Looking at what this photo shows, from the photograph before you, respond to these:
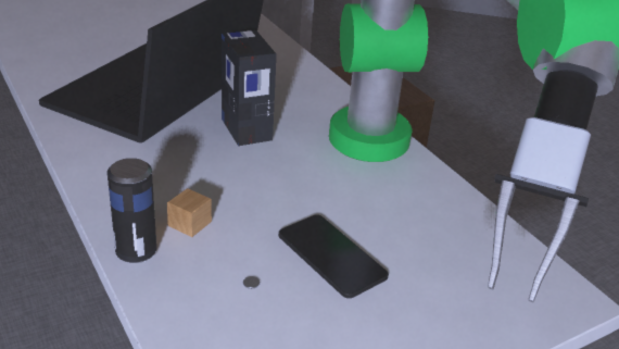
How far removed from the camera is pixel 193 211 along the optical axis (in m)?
0.985

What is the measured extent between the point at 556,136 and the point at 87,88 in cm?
88.1

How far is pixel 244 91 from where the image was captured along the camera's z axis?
1.150 metres

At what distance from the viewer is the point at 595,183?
9.056 feet

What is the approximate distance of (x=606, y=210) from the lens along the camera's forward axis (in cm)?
261.7

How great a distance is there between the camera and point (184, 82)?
1.217 m

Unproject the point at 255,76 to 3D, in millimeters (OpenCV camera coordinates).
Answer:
(-84, -153, 1143)

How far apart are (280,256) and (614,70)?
1.596 ft

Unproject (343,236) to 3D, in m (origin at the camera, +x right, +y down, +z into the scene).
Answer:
(0.048, 0.086, 1.015)

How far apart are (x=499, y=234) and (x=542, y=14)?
0.759ft

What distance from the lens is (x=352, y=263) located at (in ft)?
3.180

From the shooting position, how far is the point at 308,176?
3.756ft

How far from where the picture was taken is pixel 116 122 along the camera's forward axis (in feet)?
3.995

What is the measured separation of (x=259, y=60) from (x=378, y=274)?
0.392m

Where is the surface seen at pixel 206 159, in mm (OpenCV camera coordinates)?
(-163, -24, 1166)

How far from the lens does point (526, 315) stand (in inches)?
36.22
